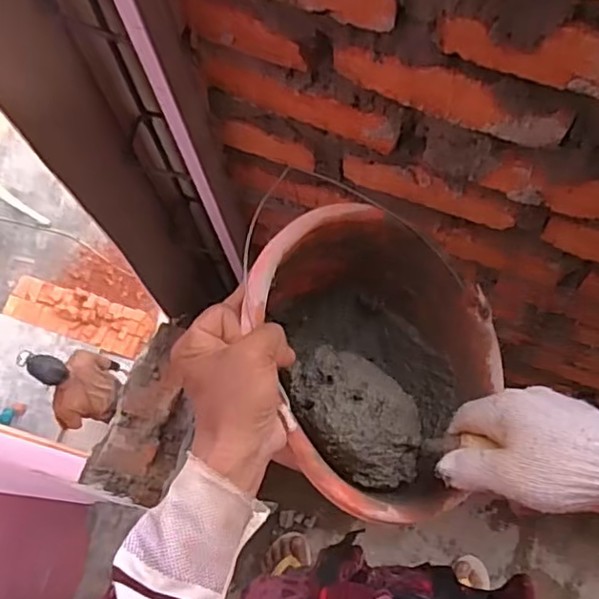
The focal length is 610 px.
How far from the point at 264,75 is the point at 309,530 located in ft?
3.592

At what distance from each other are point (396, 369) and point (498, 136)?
0.736 feet

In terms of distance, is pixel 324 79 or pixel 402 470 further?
pixel 324 79

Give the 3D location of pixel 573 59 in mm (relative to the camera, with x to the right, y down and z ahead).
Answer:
(184, -156, 414)

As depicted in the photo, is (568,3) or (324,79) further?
(324,79)

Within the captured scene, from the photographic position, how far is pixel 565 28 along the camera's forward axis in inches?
15.75

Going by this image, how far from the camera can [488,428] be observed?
394 millimetres

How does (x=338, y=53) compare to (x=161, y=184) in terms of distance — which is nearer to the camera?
(x=338, y=53)

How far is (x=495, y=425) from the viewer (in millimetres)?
386

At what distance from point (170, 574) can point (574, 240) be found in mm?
492

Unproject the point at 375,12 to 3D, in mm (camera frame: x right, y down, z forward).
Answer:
(57, -197, 457)

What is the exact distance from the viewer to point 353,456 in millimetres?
424

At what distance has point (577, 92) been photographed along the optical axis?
43.8cm

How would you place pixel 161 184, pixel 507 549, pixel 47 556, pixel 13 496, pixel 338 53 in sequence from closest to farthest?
1. pixel 338 53
2. pixel 13 496
3. pixel 47 556
4. pixel 161 184
5. pixel 507 549

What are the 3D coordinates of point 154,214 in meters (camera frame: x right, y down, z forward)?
(-0.216, -0.123, 0.996)

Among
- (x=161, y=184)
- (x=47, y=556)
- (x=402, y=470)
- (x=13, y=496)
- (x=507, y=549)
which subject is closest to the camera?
(x=402, y=470)

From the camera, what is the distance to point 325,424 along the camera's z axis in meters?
0.428

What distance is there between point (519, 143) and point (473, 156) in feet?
0.165

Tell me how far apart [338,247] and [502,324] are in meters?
0.390

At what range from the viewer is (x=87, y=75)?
0.728 m

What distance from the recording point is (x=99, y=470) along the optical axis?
1.030m

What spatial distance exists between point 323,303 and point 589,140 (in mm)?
279

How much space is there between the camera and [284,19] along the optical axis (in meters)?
0.505
